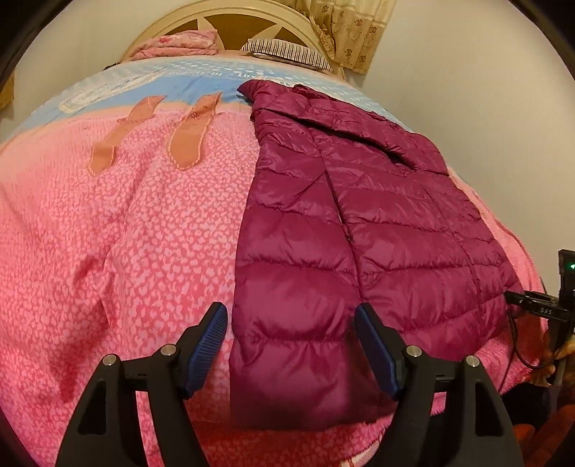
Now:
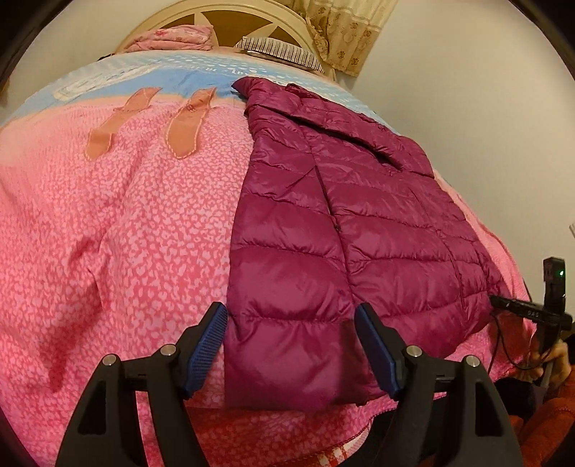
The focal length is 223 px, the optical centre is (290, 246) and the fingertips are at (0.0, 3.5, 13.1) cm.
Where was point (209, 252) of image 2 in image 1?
[213, 269]
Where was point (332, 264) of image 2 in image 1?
[343, 278]
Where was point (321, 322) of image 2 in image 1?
[331, 342]
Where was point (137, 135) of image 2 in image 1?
[140, 147]
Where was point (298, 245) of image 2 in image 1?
[306, 259]
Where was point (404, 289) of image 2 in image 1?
[419, 301]
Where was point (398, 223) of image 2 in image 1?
[413, 229]
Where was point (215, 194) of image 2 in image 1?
[219, 207]
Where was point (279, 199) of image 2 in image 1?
[286, 209]
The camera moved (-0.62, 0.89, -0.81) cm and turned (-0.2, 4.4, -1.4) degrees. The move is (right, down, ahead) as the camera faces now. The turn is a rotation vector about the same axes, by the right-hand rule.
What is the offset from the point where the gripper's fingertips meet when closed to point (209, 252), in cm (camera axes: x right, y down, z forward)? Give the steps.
Match in image 1: (213, 269)
Lens distortion: small
With the camera's turn undone = (213, 269) rotated by (0.2, -4.4, 1.4) degrees = (193, 267)
Shift in x = 193 − 209 = -16 px
Pixels from centre = 193 − 290 = -97 px
Depth = (focal length × move right − pixels from centre × move ahead) / shift = (223 × (-0.62) − (-97) × (-0.81)) / (-16) = (-138.26 − 78.57) / (-16) = -216.83 / (-16) = 13.6 cm
Right of the camera ≈ -5.2 cm
Down from the camera ≈ 0.4 cm
Offset = (right, down, depth) − fingertips = (-5.2, 0.4, 13.6) − (0.0, 3.5, 13.1) = (-5.2, -3.1, 0.5) cm
Between the fingers? no
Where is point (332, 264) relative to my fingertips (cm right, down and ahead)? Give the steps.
Match in image 1: (343, 278)
Lens distortion: small
With the camera's turn undone = (343, 278) rotated by (0.2, -4.4, 1.4) degrees = (324, 278)
Shift in y = 278 − 264 = 14 px
Pixels from centre = 278 − 246 = 32 px
Depth = (focal length × move down − pixels from centre × move ahead) / shift = (223 × 0.89 − 32 × (-0.81)) / 14 = (198.47 − (-25.92)) / 14 = 224.39 / 14 = 16.0 cm
Right of the camera = (x − centre x) × depth / focal length = (332 − 290) × 16.0 / 223 = 3.0 cm
Down from the camera = (y − centre y) × depth / focal length = (264 − 246) × 16.0 / 223 = 1.3 cm
Offset = (right, down, depth) − fingertips = (3.0, 1.3, 16.0) − (0.0, 3.5, 13.1) = (3.0, -2.2, 2.9) cm
Between the fingers? no
